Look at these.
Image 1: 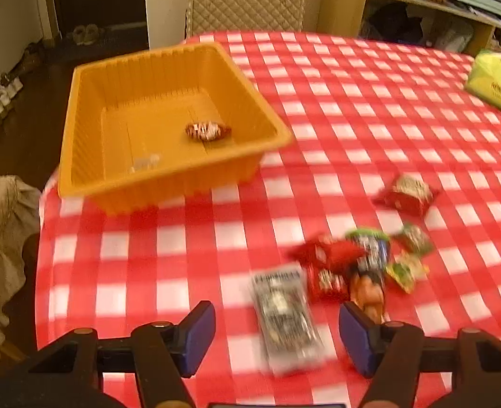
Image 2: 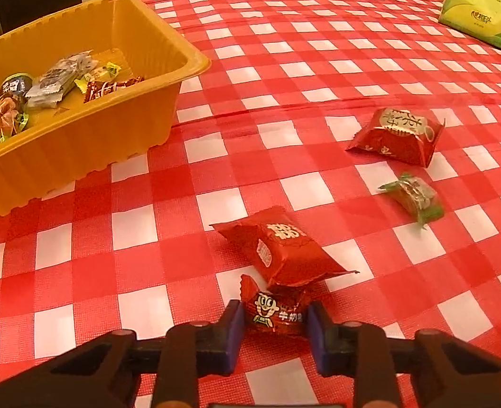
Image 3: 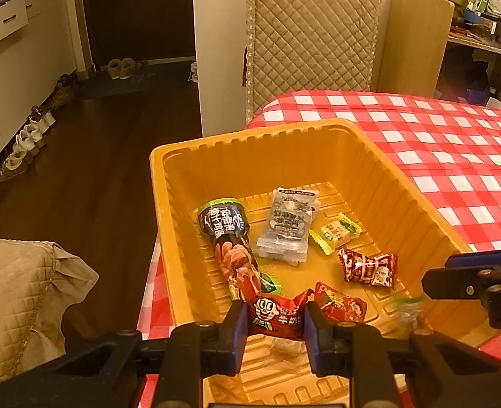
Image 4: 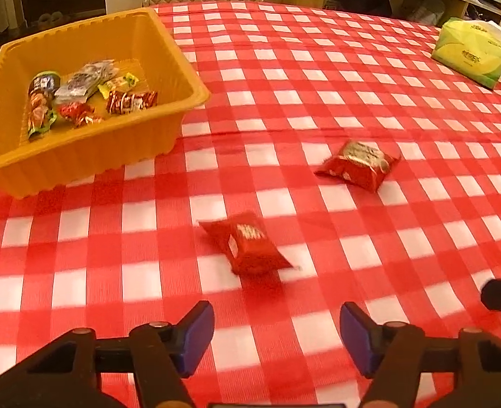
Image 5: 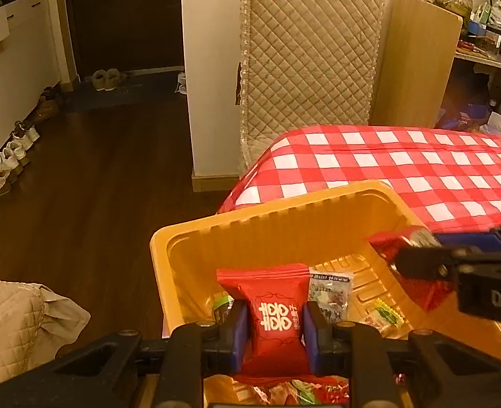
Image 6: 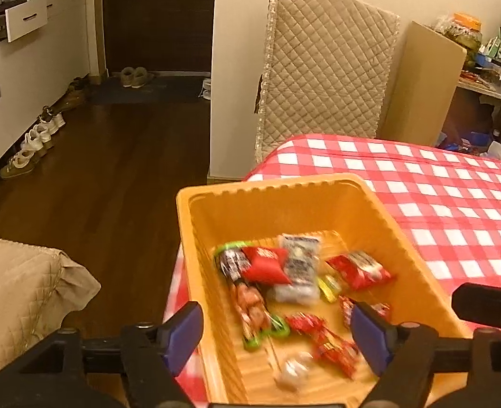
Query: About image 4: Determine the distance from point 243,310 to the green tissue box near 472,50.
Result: 59.4cm.
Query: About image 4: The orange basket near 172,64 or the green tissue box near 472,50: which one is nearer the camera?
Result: The orange basket.
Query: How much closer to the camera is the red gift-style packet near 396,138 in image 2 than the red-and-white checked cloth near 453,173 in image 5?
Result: 21.0cm.
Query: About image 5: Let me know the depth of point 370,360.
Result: 7.7cm.
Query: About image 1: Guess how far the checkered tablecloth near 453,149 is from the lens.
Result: 45.4cm.
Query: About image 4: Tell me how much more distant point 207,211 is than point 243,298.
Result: 4.6cm.
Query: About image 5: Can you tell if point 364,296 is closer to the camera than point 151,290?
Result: Yes.
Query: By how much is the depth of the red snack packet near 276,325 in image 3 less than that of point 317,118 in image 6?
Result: 105.8cm.
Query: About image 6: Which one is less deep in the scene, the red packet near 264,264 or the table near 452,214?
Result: The red packet.
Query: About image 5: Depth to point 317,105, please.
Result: 109.6cm.
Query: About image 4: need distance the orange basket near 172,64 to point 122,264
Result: 19.0cm.
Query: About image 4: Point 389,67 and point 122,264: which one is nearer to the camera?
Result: Point 122,264.
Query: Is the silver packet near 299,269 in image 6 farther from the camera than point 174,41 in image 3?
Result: No.
